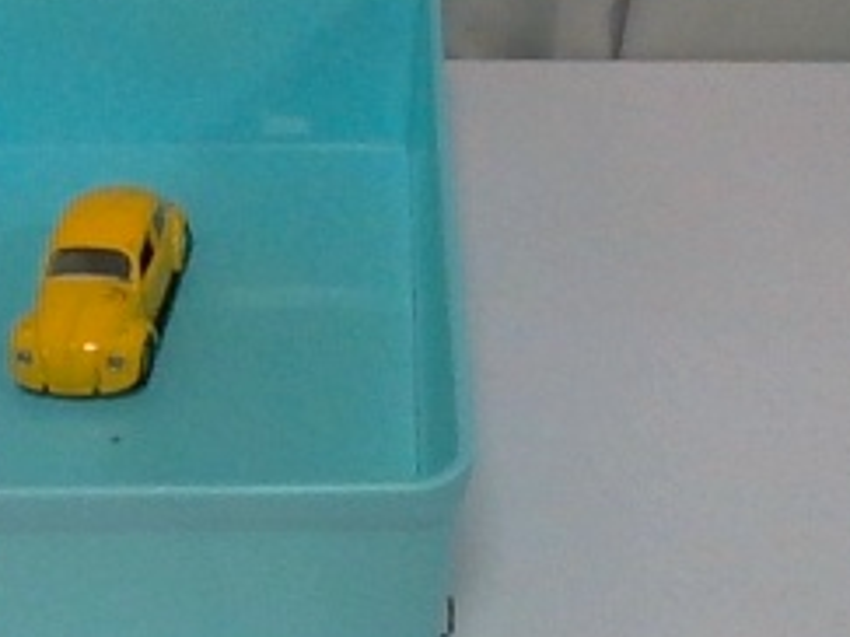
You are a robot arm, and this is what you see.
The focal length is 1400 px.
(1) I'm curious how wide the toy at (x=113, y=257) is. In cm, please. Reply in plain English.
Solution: My estimate is 4.3 cm.
